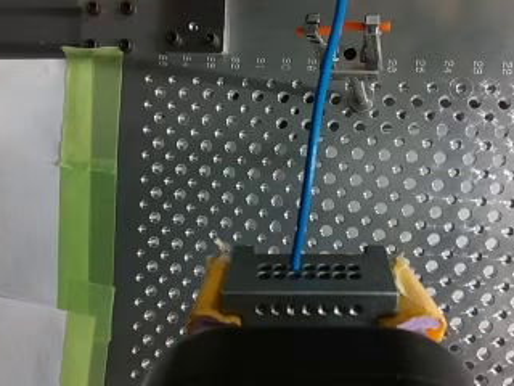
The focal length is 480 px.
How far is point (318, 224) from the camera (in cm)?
37.0
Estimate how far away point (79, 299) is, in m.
0.406
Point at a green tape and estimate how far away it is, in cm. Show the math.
Position in the image: (93, 65)
Edge pixels: (60, 216), (115, 217)
Size in the image = √((115 − 60)² + (217 − 216)²) = 55 px
True size ≈ 4.8 cm
Depth = focal length × true size ÷ size in the image = 480 × 4.8 ÷ 55 = 41.9 cm
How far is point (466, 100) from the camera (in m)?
0.349
